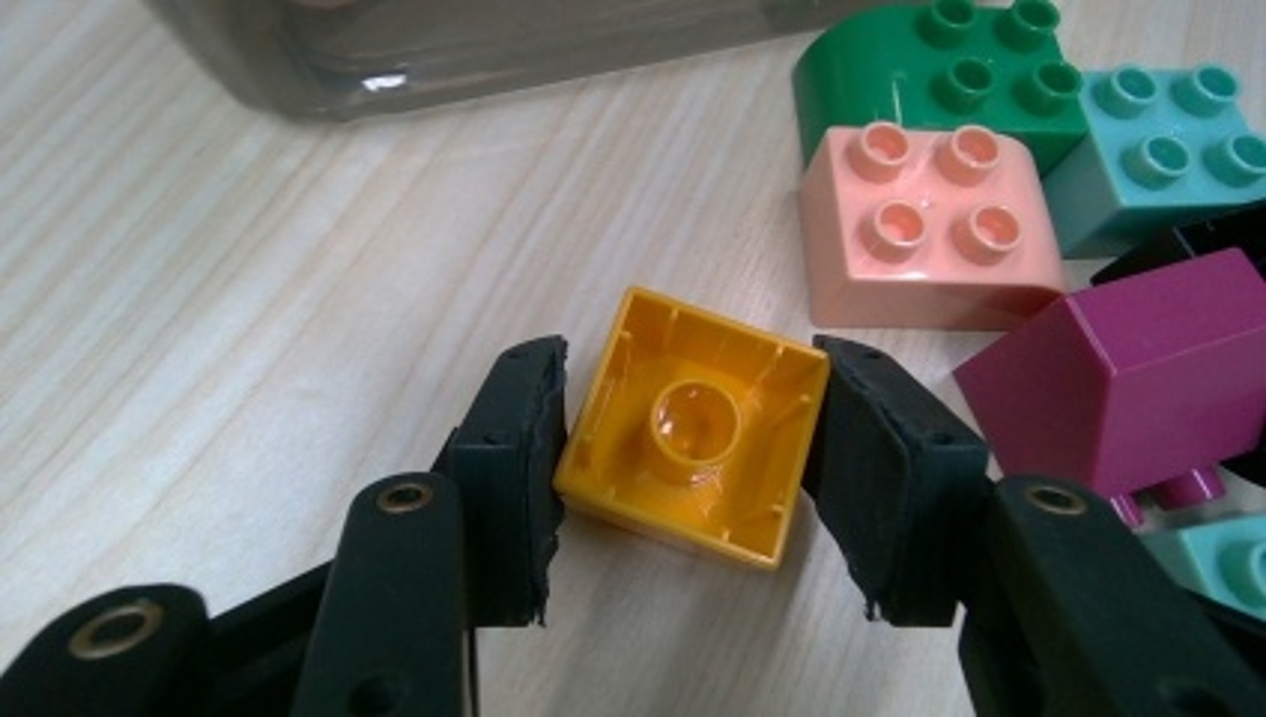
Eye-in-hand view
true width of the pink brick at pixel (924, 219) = 4.3 cm.
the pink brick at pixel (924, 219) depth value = 10.6 cm.
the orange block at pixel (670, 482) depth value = 9.1 cm.
